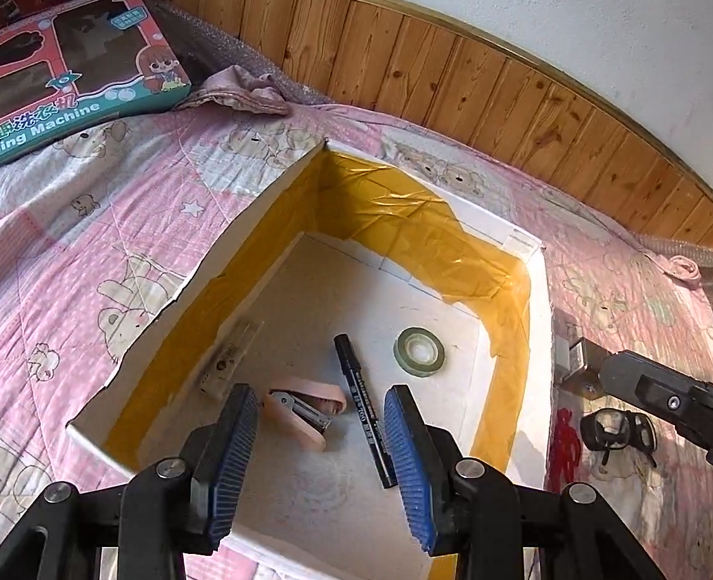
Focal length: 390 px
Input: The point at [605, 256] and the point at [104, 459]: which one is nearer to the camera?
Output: The point at [104, 459] is closer.
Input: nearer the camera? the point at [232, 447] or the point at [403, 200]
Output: The point at [232, 447], I think.
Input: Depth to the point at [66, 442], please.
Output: The point at [66, 442] sits about 21.1 centimetres away.
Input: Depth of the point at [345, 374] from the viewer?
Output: 31.9 centimetres from the camera.
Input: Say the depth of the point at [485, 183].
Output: The point at [485, 183] sits about 63.7 centimetres away.
